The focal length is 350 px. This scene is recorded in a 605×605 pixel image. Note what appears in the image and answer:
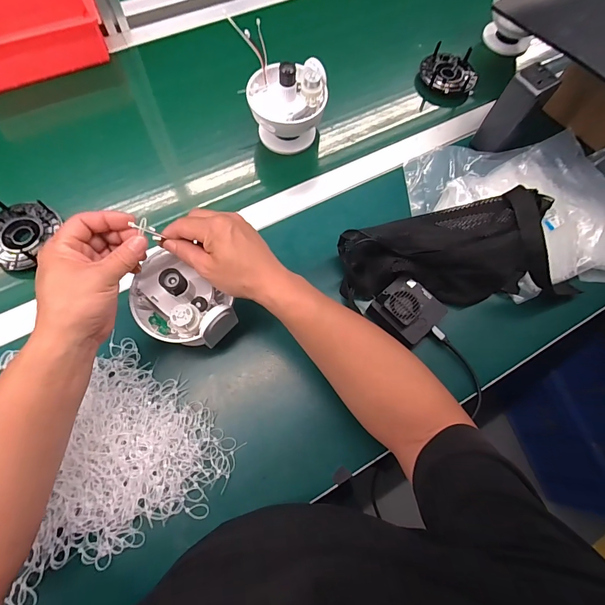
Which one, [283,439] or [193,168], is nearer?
[283,439]

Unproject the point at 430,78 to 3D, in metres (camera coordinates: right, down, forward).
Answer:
(0.223, -0.391, 0.616)

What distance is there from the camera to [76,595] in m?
0.36

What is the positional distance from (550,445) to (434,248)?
2.976ft

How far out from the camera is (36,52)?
0.56 metres

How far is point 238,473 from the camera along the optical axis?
41.0 centimetres

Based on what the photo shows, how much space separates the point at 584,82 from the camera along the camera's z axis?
56.3 cm

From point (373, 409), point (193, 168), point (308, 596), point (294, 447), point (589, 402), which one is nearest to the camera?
point (308, 596)

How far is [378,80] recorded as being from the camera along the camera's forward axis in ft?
2.15

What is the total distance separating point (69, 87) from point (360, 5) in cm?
57.7

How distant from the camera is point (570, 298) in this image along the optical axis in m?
0.48

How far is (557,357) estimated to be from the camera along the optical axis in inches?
33.86

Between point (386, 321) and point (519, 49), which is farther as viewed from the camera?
point (519, 49)

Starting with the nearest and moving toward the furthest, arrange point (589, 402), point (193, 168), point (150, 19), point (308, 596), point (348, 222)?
point (308, 596), point (348, 222), point (150, 19), point (589, 402), point (193, 168)

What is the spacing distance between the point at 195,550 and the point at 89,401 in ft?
0.66

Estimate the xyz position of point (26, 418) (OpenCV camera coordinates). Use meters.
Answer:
(-0.228, 0.096, 0.292)

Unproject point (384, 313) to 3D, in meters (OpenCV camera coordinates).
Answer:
(0.105, 0.014, 0.450)

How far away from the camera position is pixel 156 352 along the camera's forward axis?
0.45 meters

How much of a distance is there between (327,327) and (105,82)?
68.2 cm

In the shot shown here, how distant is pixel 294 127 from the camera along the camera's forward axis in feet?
1.72

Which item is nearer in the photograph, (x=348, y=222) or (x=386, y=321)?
(x=386, y=321)

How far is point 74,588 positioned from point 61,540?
0.05 m

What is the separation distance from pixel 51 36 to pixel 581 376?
1.21 metres
